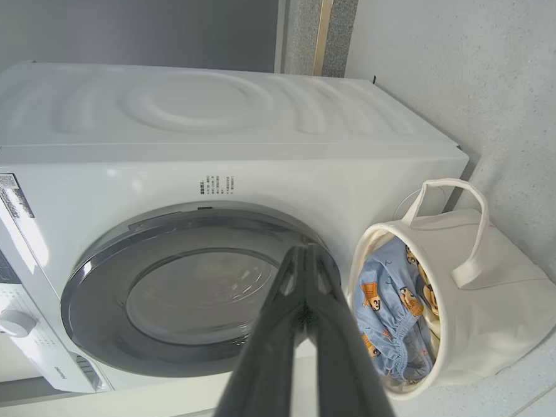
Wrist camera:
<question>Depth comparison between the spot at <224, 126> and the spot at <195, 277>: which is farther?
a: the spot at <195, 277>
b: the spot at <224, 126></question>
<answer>a</answer>
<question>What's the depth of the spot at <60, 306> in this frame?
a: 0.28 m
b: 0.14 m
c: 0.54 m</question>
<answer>c</answer>
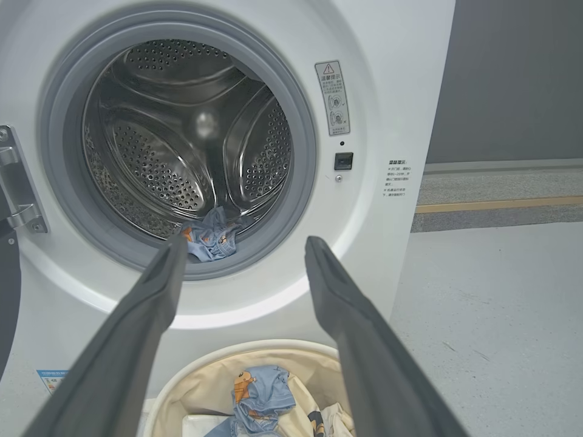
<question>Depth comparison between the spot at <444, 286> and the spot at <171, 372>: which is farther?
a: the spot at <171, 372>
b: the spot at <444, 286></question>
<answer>b</answer>
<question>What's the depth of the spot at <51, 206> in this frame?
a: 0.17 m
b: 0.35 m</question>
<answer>b</answer>
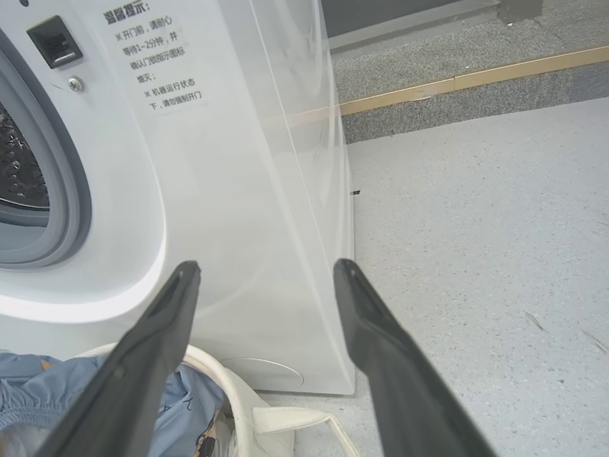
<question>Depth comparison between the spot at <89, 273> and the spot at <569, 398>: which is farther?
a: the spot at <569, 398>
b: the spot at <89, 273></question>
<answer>a</answer>
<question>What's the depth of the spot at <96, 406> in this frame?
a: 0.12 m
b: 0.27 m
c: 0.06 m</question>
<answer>c</answer>
